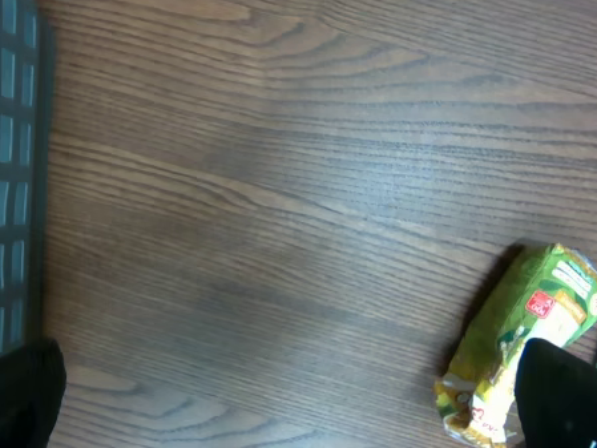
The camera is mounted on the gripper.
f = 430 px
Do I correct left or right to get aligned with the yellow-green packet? The answer is right.
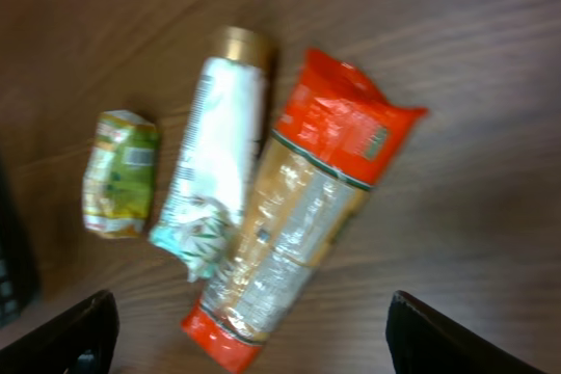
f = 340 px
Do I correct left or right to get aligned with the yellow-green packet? The answer is left.
